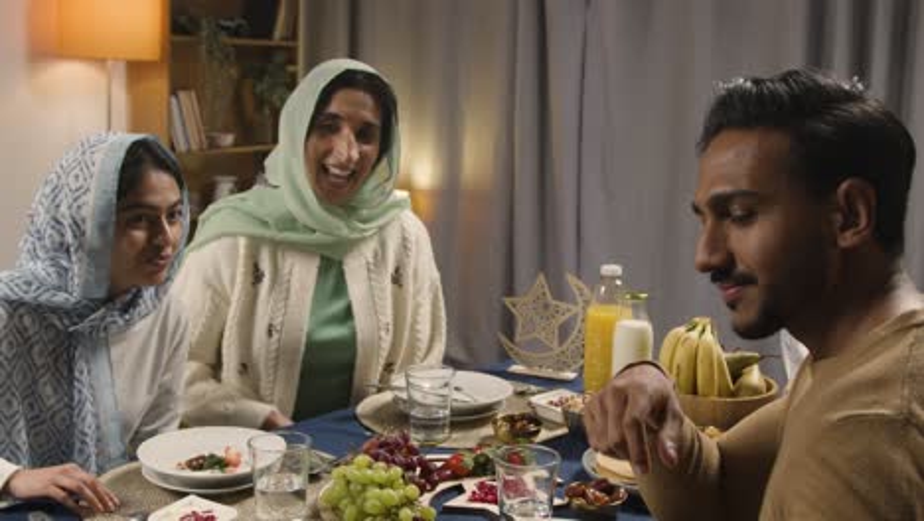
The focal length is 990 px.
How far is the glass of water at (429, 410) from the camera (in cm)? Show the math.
Edges: (429, 366), (429, 444)
Actual size ≈ 14.7 cm
Size in pixels = 444 - 366 = 78 px
Depth = focal length · actual size / size in pixels = 990 · 14.7 / 78 = 186.6 cm
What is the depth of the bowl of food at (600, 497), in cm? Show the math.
Edges: (565, 495), (627, 495)
Actual size ≈ 9.7 cm
Size in pixels = 627 - 565 = 62 px
Depth = focal length · actual size / size in pixels = 990 · 9.7 / 62 = 154.9 cm
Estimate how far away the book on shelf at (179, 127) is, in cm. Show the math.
Edges: (171, 94), (183, 152)
Actual size ≈ 24.3 cm
Size in pixels = √((183 - 171)² + (152 - 94)²) = 59 px
Depth = focal length · actual size / size in pixels = 990 · 24.3 / 59 = 407.7 cm
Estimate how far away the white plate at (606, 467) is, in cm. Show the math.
Edges: (581, 459), (636, 478)
Actual size ≈ 10.1 cm
Size in pixels = √((636 - 581)² + (478 - 459)²) = 58 px
Depth = focal length · actual size / size in pixels = 990 · 10.1 / 58 = 172.4 cm
